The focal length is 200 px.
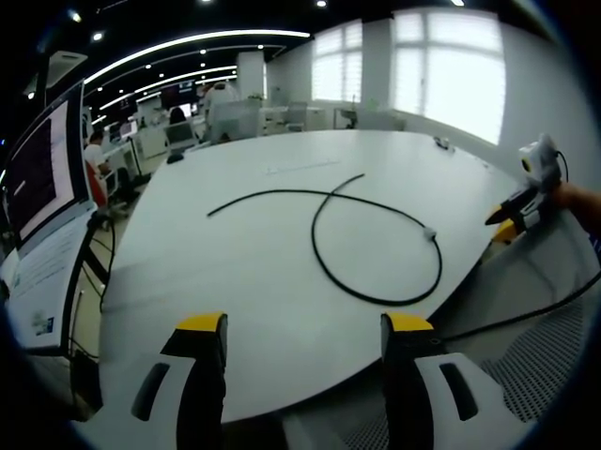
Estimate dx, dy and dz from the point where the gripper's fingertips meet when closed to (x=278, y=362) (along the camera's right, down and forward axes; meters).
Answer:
(-0.033, 0.098, 0.075)

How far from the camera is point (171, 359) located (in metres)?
0.055

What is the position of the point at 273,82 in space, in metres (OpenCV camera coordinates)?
(-0.882, -4.265, 4.694)

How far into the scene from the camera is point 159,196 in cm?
52.1

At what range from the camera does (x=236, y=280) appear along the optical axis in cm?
28.8

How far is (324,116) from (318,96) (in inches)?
34.97

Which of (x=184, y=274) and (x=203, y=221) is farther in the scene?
(x=203, y=221)

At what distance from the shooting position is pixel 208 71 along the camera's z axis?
12.741 feet

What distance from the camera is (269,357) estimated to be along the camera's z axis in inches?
7.70

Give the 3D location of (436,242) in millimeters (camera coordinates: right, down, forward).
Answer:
(274, 31, 345)

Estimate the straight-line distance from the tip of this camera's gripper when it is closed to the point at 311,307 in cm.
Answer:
14.7

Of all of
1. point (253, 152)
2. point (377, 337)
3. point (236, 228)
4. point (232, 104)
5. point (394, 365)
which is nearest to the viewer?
point (394, 365)

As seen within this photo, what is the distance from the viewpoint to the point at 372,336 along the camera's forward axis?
0.215m

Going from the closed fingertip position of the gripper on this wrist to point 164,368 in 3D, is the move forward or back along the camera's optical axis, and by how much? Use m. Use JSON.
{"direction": "back", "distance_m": 0.068}

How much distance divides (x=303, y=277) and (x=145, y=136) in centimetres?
547.9

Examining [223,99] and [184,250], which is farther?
[223,99]

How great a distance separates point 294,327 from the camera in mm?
230

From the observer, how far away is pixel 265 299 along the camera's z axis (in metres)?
0.263

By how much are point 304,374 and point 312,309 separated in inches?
3.59

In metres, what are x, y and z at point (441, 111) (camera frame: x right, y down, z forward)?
(1.650, -1.391, 1.639)

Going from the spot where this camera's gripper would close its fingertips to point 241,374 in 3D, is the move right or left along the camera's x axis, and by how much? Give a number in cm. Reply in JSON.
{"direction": "left", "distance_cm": 7.5}

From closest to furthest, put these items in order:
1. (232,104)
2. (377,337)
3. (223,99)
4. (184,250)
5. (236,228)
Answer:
(377,337), (184,250), (236,228), (232,104), (223,99)

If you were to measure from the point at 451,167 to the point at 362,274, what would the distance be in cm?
94.5

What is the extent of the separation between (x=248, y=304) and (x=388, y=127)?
1.937m

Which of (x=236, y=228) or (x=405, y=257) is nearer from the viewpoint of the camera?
(x=405, y=257)

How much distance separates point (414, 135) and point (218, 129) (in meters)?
1.740

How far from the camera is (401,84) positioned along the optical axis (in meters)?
1.947
